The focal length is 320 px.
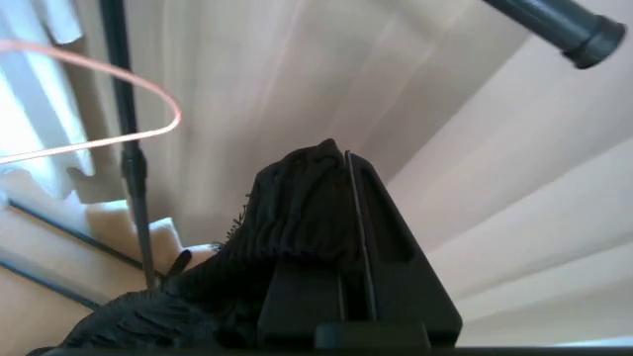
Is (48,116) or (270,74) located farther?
(48,116)

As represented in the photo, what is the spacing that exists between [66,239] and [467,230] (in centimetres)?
122.6

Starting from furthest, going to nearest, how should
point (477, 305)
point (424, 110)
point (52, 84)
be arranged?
point (477, 305)
point (52, 84)
point (424, 110)

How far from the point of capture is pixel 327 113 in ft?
1.740

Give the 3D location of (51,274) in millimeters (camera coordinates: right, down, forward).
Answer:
(-827, 308, 1006)

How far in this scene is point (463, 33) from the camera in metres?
0.382

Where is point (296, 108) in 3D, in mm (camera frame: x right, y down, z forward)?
(-29, -118, 553)

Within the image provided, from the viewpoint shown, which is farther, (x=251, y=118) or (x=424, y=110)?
(x=251, y=118)

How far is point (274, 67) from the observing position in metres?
0.525

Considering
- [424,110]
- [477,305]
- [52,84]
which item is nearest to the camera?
[424,110]

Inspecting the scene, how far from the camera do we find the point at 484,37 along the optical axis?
1.241 ft

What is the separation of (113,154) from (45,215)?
520mm

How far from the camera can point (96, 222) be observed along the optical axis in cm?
114.7

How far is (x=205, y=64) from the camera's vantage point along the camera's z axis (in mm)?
533

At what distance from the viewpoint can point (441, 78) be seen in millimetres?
429

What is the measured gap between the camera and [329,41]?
0.447 m

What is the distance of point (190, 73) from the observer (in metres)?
0.559

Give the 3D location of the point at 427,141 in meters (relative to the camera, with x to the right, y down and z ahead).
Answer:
(0.180, -0.056, 0.505)

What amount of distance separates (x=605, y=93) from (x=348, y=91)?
32.1cm

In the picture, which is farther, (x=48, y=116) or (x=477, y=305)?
(x=477, y=305)

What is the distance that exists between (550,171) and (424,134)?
0.198 metres

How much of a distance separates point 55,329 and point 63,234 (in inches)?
12.06

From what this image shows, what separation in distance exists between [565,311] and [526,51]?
66.3cm
